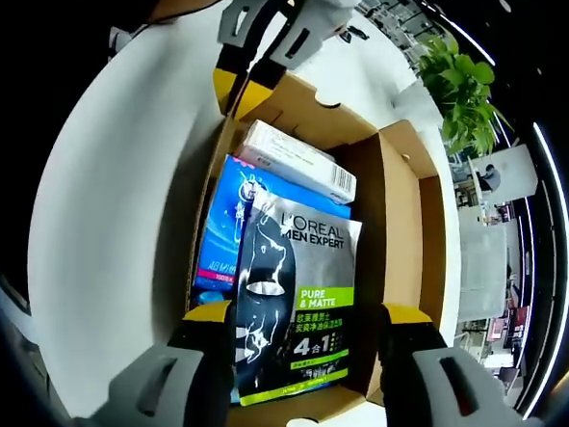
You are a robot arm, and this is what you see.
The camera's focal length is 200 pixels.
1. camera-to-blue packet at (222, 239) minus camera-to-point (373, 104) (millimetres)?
Approximately -275 millimetres
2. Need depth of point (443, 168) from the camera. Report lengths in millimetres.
Approximately 669 millimetres
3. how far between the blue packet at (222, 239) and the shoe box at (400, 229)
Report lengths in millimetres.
Approximately 179 millimetres
